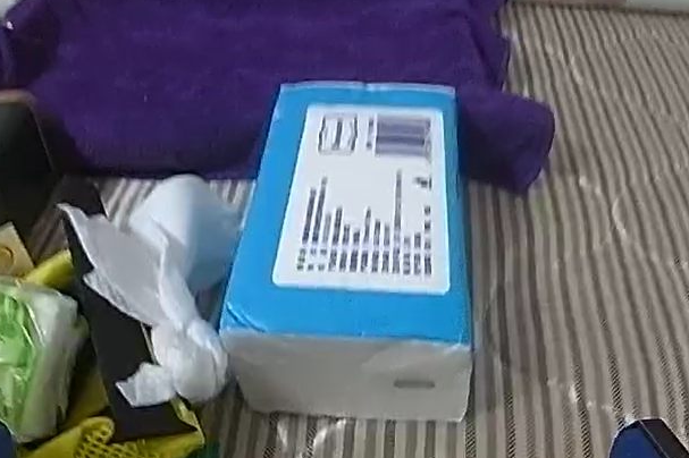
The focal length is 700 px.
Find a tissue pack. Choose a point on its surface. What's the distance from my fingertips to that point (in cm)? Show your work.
Where the fingertips would meet: pixel (319, 412), depth ≈ 12.9 cm
Tissue pack: pixel (345, 300), depth ≈ 24.4 cm
Forward = object depth - fingertip depth = 24.4 - 12.9 = 11.5 cm
Right of the fingertips ≈ 1.0 cm
Down from the fingertips ≈ -0.8 cm
Straight-line distance = sqrt(forward^2 + right^2 + down^2) = sqrt(11.5^2 + 1.0^2 + (-0.8)^2) = 11.6 cm
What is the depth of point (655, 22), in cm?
51.0
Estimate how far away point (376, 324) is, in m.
0.236
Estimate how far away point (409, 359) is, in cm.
23.9
